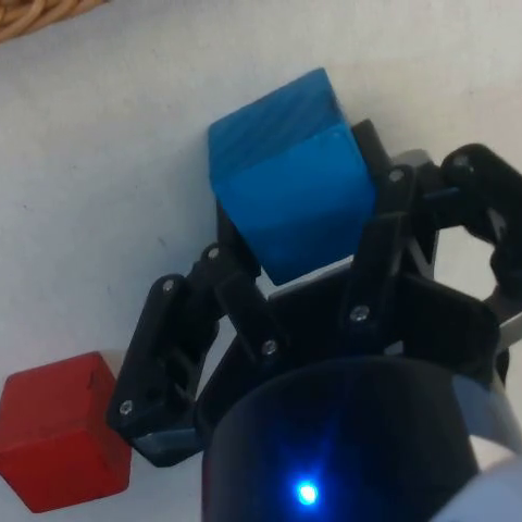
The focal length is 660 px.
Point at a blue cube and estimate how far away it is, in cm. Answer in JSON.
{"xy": [291, 184], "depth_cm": 20.7}
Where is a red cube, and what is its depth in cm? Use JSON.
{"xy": [52, 446], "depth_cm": 28.8}
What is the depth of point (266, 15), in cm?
23.3
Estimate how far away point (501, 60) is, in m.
0.246
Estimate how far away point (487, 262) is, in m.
0.302
